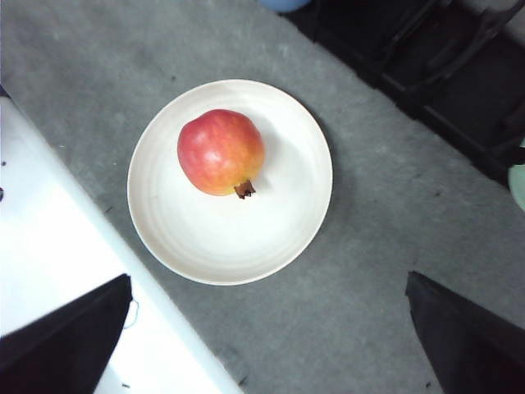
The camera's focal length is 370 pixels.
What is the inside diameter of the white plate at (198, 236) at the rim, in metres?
0.192
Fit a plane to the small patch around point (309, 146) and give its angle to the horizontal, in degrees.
35
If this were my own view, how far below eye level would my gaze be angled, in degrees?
75
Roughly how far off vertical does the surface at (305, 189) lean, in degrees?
71
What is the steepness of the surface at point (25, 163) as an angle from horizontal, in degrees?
1
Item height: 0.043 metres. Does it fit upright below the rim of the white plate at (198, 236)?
no
